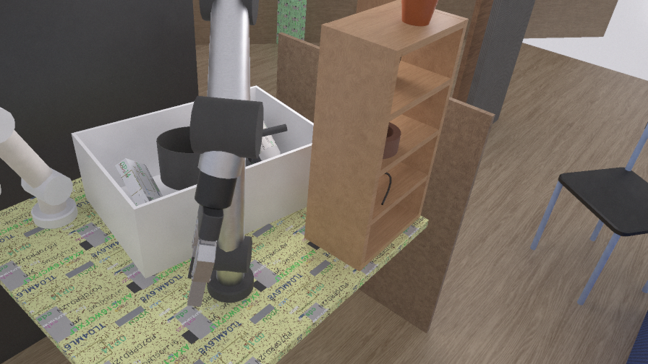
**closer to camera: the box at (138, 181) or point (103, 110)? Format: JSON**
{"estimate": "box at (138, 181)"}

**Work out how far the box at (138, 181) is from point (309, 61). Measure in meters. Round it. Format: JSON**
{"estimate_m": 0.9}

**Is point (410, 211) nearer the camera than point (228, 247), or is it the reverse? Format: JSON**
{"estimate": "point (228, 247)"}

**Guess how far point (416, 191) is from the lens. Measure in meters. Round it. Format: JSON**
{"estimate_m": 1.5}

